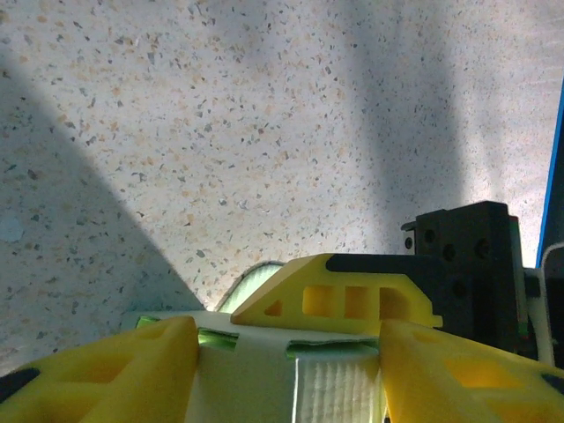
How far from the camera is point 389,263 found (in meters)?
0.113

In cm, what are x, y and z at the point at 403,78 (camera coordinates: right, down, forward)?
(8.6, -9.4, 24.2)

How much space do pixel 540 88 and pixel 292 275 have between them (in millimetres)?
492

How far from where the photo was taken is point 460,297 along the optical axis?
0.116 meters

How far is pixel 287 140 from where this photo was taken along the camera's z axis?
0.184 meters

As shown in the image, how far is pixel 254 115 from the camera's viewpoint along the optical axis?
0.553 feet

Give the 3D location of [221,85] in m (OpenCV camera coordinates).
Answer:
(-0.027, -0.057, 0.155)

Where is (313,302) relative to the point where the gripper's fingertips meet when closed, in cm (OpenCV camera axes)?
(0.9, -0.3, 2.2)

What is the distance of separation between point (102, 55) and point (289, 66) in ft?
0.294

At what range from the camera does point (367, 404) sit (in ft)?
0.297

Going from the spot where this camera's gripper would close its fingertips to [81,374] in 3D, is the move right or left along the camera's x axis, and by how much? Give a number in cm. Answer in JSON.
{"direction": "left", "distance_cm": 4.1}

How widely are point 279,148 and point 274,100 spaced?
0.024 meters

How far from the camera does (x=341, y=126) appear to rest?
0.209 m

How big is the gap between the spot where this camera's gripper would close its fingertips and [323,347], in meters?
0.010

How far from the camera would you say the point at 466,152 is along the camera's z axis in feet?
1.069

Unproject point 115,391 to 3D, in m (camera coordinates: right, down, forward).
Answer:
(-0.028, 0.030, 0.057)

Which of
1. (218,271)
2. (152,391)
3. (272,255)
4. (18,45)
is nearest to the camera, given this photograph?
(152,391)

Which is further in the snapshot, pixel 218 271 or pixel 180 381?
pixel 218 271

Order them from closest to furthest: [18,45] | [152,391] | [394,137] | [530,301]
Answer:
[152,391]
[18,45]
[530,301]
[394,137]

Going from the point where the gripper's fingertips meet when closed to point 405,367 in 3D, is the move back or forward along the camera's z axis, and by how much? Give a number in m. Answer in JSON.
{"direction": "back", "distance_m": 0.019}

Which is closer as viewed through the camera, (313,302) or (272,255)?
(313,302)

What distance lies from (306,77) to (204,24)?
61 mm

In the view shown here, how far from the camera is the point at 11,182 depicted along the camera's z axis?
0.113 meters

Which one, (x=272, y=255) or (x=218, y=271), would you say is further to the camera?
(x=272, y=255)

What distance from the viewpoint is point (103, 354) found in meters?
0.070

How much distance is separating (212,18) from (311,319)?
0.426 feet

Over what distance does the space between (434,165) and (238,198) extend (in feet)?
0.643
